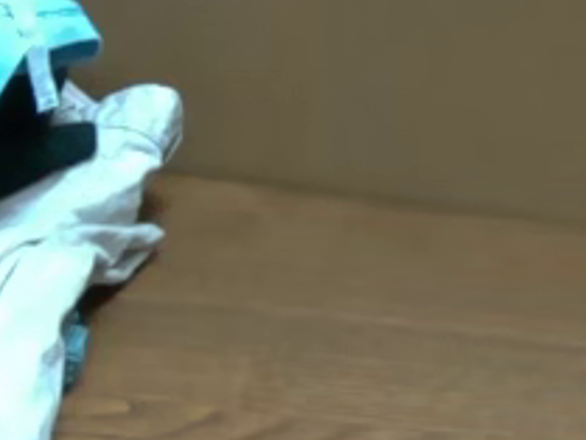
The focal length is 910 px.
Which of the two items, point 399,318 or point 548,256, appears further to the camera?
point 548,256

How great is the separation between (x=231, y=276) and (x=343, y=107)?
151 mm

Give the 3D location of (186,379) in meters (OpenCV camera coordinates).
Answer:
(-0.047, 0.073, 0.417)

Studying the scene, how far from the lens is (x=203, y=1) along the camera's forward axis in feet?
1.883

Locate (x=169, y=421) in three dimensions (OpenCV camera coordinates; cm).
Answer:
(-5.1, 8.6, 38.8)

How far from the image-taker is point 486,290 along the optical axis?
52.4 cm

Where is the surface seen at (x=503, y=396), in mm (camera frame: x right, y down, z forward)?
(102, 85, 426)

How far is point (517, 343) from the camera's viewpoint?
0.474 meters

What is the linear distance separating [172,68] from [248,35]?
54 mm

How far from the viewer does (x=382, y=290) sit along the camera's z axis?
0.513 metres

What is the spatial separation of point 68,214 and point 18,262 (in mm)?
45

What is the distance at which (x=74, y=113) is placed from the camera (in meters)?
0.494

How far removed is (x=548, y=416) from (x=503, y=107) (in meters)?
0.239

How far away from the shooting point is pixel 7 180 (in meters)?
0.425

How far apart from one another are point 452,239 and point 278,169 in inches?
5.05

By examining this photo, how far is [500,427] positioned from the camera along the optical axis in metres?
0.404

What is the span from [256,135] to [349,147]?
2.41 inches

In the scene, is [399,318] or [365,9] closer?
[399,318]

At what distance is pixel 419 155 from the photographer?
61.0 cm

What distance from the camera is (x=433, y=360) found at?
45.0 cm
